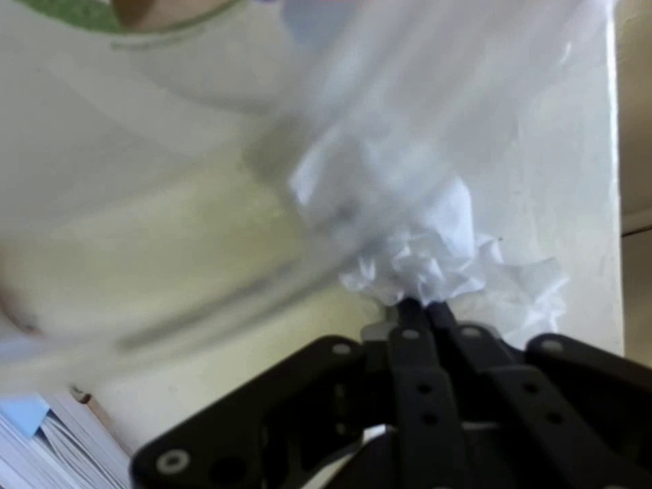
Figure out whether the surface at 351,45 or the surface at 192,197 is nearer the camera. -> surface at 351,45
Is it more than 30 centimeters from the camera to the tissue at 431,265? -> Nope.
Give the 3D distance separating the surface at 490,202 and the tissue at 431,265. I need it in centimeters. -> 2.8
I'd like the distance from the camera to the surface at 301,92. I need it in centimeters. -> 13.4
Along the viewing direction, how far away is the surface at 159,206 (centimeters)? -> 15.3
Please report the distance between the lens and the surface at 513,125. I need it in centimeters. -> 14.3
